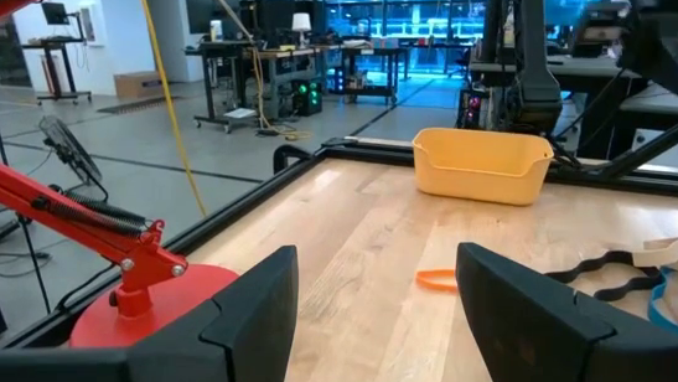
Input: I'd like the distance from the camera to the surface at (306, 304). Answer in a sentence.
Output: I'd say 382 millimeters.
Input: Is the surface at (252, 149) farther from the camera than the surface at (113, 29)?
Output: nope
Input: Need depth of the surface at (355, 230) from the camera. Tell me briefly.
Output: Roughly 523 millimeters.
